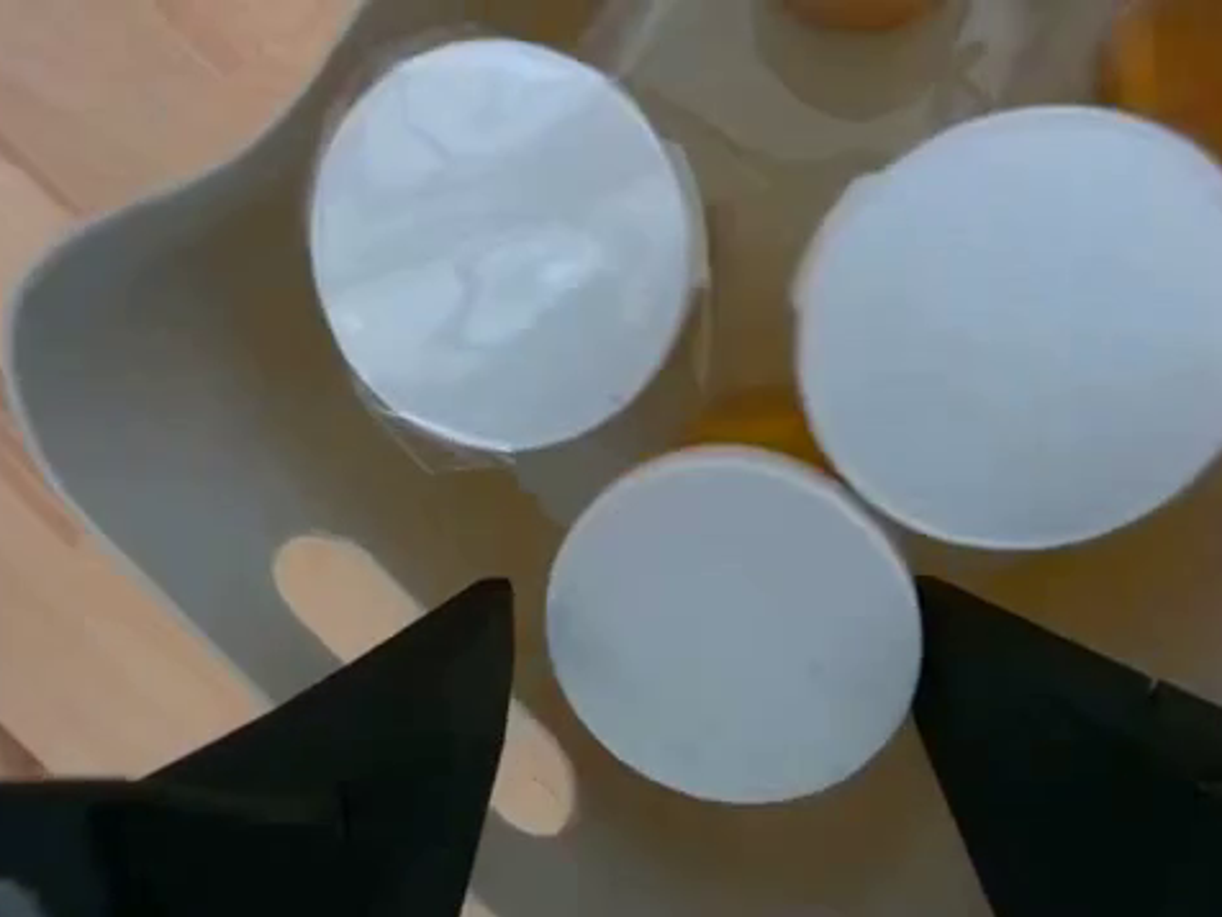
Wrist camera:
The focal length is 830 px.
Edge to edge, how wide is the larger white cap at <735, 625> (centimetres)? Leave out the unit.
4.4
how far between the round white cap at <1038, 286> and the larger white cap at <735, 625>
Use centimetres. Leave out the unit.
4.8
